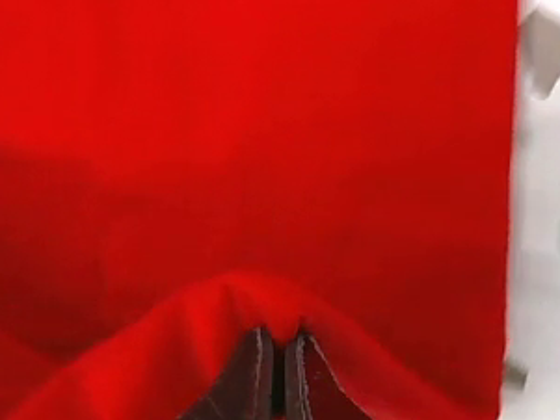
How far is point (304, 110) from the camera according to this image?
0.210 m

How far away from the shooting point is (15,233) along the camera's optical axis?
26.3 cm

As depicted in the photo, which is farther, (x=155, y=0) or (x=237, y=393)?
(x=155, y=0)

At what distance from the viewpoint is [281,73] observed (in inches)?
8.30

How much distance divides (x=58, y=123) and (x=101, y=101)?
0.75 inches

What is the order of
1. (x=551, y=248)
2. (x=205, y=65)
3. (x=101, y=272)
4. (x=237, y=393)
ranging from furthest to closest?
(x=101, y=272) > (x=205, y=65) > (x=551, y=248) > (x=237, y=393)

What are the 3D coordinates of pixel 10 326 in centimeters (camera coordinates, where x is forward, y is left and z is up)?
(26.5, 9.8, -4.2)

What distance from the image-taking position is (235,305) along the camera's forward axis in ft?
0.492

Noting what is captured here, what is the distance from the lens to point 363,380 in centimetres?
17.9

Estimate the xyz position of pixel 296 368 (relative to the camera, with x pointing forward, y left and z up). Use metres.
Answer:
(0.115, -0.003, -0.025)

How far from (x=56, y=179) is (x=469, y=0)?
14.6cm

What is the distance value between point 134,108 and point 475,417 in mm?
140

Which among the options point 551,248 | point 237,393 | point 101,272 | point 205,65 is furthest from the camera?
point 101,272

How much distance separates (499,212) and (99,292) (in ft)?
0.444

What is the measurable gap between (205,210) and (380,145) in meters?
0.060

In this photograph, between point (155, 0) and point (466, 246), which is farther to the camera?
point (155, 0)

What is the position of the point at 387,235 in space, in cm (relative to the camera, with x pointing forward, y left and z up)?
(20.8, -3.1, -0.7)

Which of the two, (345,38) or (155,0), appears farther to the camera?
(155,0)

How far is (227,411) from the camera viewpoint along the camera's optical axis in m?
0.097

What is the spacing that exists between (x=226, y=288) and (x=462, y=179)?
0.082 metres

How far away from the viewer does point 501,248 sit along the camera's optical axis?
19.8 cm

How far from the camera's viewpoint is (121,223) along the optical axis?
24.5 centimetres

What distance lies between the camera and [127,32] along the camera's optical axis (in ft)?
0.759
